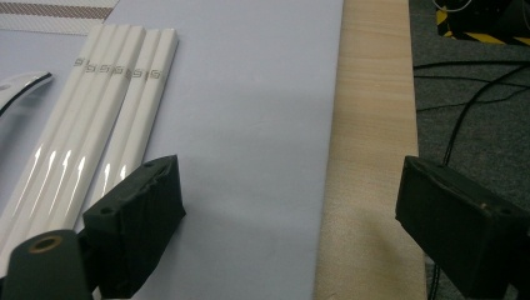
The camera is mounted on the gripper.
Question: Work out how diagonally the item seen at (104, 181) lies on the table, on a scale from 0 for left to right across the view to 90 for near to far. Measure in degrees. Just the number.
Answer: 88

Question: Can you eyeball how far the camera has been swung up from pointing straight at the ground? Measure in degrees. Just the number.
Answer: 30

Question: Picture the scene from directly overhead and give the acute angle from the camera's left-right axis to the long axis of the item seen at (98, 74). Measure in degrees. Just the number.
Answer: 90

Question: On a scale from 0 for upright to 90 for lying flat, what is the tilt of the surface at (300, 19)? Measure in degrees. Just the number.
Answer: 90

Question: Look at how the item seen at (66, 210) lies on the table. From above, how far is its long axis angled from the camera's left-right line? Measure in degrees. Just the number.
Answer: 86

